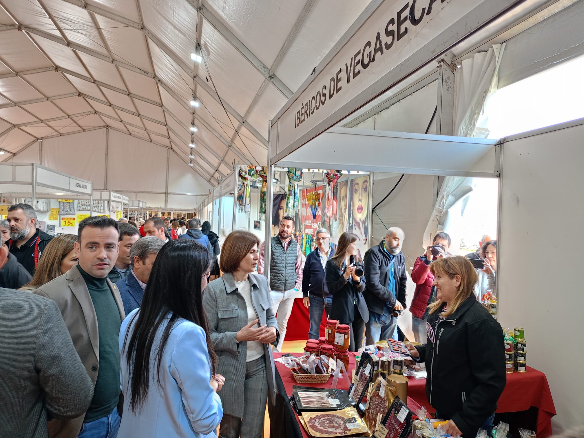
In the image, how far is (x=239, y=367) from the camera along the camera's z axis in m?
1.83

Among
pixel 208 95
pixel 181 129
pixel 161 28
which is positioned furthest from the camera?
pixel 181 129

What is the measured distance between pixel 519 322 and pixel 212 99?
7378 mm

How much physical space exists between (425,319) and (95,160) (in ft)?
66.3

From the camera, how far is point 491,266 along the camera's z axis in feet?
10.7

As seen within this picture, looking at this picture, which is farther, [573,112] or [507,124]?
[507,124]

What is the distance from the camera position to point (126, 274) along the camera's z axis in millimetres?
2158

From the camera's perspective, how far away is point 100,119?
719 inches

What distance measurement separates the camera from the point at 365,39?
45.4 inches

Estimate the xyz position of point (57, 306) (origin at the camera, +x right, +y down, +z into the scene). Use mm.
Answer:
(-672, 252, 1019)

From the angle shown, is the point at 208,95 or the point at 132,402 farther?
the point at 208,95

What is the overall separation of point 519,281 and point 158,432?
9.36ft

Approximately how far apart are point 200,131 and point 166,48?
4.75 meters

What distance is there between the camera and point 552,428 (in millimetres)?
2498

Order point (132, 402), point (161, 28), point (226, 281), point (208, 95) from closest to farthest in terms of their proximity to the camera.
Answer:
1. point (132, 402)
2. point (226, 281)
3. point (161, 28)
4. point (208, 95)

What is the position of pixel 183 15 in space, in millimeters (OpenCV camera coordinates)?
(-1676, -3155, 5512)

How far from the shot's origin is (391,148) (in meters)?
2.85

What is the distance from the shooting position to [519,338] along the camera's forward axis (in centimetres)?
239

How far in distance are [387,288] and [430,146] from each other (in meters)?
1.46

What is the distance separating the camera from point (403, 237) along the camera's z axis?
380cm

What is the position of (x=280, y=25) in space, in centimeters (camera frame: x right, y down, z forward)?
(-14, -237, 435)

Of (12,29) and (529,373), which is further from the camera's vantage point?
(12,29)

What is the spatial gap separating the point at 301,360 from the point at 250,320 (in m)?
0.44
